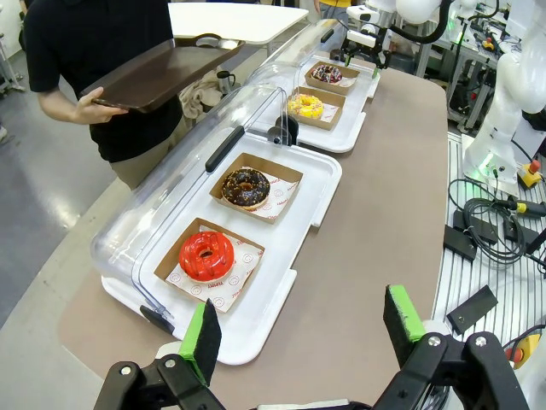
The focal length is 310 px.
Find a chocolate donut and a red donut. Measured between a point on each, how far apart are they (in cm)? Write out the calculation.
Chocolate donut: pixel (245, 188), depth ≈ 58.9 cm
Red donut: pixel (206, 258), depth ≈ 48.8 cm
Offset in the image plane ≈ 13.2 cm
Depth offset = 58.9 - 48.8 = 10.1 cm
Distance = √(offset in the image plane² + depth offset²) = √(13.2² + 10.1²) = 16.6 cm
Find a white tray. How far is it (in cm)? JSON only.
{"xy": [247, 324], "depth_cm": 45.2}
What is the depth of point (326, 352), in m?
0.43
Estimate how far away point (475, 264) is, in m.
0.67
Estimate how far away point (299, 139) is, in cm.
68.6
